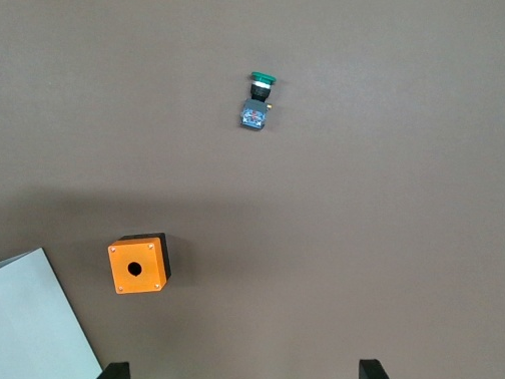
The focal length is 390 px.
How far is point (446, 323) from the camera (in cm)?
68.1
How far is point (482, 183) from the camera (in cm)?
62.1
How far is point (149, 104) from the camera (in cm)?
59.7
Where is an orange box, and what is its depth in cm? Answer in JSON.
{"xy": [138, 257], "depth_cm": 58.9}
